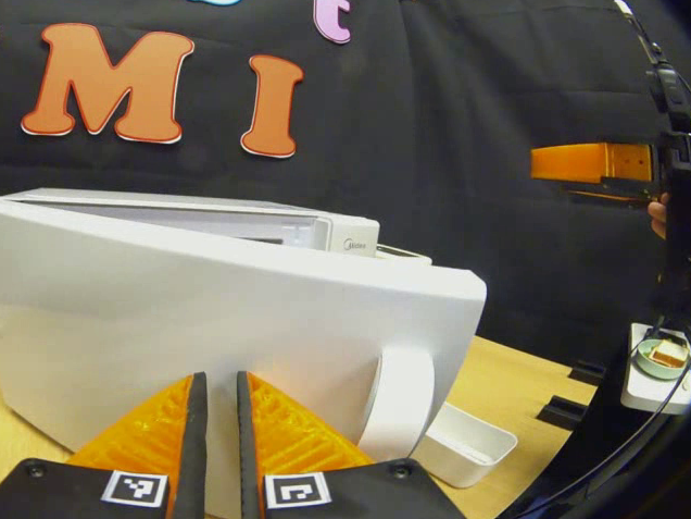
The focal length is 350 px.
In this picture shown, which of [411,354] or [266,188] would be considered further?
[266,188]

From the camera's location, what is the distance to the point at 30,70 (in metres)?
0.392

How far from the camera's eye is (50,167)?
0.497 m

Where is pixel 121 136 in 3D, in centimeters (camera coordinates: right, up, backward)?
(-46.0, 30.1, -57.9)

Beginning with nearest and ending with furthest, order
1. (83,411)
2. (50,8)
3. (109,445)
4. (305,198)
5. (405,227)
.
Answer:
(109,445), (83,411), (50,8), (305,198), (405,227)

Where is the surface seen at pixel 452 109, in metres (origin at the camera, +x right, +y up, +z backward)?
(0.372, 0.496, -0.966)

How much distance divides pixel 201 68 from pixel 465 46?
903 mm

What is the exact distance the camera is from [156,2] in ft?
1.720

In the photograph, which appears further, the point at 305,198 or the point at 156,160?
the point at 305,198

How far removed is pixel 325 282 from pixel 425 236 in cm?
98.2

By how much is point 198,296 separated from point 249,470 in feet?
0.298

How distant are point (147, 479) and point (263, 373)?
0.088m

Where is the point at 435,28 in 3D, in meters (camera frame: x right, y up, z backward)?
(0.415, 0.875, -0.967)

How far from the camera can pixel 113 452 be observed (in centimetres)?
7.4

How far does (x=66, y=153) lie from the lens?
20.20 inches

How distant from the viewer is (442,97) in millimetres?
986

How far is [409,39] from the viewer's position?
1031 millimetres

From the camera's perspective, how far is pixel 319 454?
3.82 inches

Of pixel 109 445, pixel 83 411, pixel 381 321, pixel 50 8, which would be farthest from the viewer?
pixel 50 8

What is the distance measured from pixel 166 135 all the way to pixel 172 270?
2.196 feet

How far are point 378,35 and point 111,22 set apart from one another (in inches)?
33.92

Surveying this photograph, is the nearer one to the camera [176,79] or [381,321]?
[381,321]

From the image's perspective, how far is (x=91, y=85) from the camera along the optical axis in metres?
0.498
